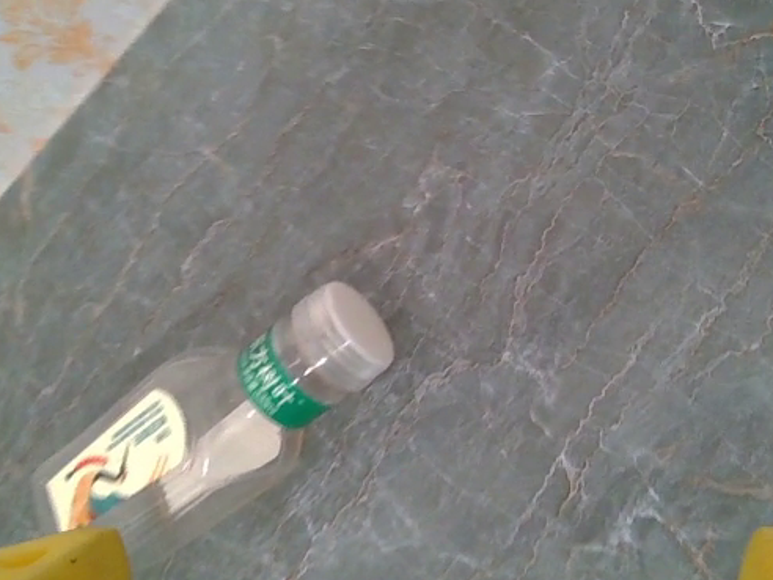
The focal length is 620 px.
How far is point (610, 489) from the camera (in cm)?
21.6
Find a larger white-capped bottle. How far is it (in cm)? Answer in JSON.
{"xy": [208, 433], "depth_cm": 22.6}
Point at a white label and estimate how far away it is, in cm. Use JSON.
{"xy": [140, 447], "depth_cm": 23.3}
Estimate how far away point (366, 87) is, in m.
0.287
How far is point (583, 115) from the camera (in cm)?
24.1
